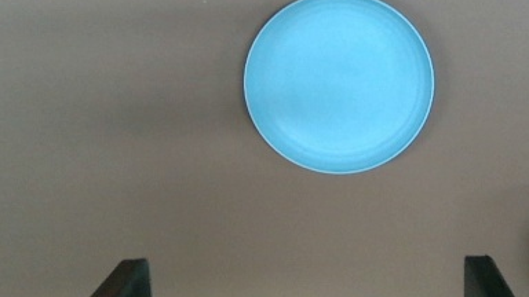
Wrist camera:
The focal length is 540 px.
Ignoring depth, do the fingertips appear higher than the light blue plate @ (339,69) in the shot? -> No.
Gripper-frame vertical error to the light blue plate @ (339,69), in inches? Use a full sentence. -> Aligning the fingers with the light blue plate, as seen in the wrist camera, takes a vertical move of 0.5 inches up.
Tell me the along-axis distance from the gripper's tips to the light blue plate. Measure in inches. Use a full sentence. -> The gripper's remaining advance to be level with the light blue plate is 16.4 inches.
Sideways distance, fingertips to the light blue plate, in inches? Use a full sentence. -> The side offset from the fingertips to the light blue plate works out to 0.3 inches to the right.
